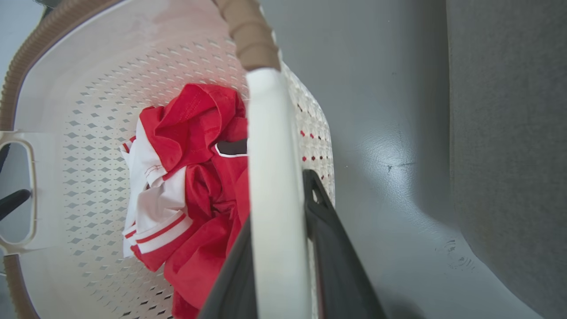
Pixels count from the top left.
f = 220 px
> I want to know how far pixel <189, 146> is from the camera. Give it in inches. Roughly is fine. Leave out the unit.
8
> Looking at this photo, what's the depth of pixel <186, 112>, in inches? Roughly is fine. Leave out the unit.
8
